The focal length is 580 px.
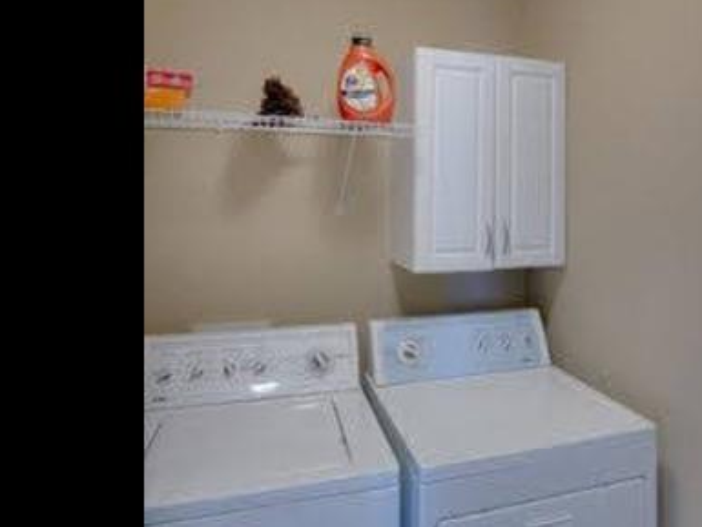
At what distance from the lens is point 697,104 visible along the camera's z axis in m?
1.45

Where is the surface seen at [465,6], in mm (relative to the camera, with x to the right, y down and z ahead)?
(468, -1029, 2343)

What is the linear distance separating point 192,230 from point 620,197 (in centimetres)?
145

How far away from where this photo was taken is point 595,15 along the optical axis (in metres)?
1.90

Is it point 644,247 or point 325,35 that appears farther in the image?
point 325,35

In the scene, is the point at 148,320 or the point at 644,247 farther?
the point at 148,320

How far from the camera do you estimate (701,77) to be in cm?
144

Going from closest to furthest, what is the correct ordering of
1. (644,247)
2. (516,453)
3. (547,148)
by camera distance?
1. (516,453)
2. (644,247)
3. (547,148)

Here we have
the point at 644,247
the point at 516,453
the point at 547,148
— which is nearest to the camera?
the point at 516,453

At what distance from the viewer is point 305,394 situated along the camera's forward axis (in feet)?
6.24

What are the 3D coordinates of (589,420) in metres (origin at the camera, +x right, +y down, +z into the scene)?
(0.68, 0.45, 1.53)

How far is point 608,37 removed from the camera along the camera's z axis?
1835 mm

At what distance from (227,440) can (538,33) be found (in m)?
1.90

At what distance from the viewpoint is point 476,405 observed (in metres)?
1.73

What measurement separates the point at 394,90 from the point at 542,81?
0.53 m

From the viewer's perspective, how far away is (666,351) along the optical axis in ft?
5.12

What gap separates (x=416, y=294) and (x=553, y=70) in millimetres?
981

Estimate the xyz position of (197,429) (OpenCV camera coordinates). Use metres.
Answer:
(-0.42, 0.46, 1.65)

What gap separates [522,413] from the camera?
1.64 metres

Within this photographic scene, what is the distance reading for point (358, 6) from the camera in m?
2.23

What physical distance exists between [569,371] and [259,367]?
1129 mm

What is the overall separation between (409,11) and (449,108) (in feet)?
1.88

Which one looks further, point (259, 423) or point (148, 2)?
point (148, 2)
